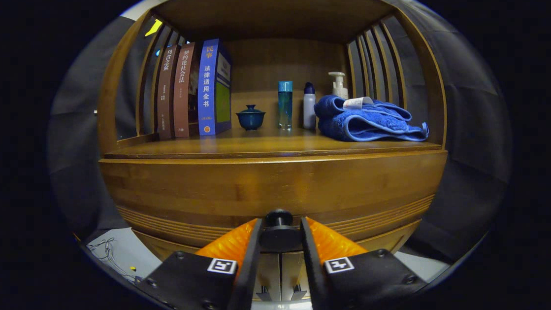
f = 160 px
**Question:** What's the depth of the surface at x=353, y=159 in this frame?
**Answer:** The depth is 15.2cm.

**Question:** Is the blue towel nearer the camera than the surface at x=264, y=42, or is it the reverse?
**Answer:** The blue towel is closer.

